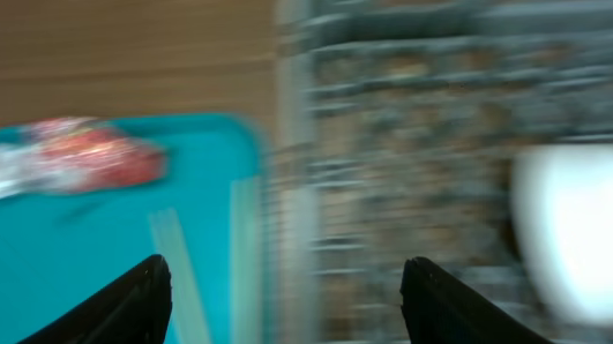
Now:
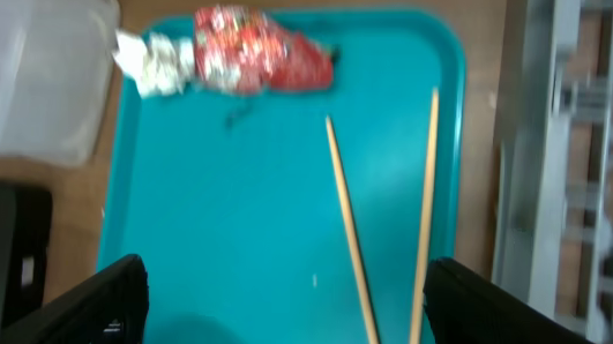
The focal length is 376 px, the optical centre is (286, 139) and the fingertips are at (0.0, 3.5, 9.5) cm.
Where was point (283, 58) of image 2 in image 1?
[113, 158]
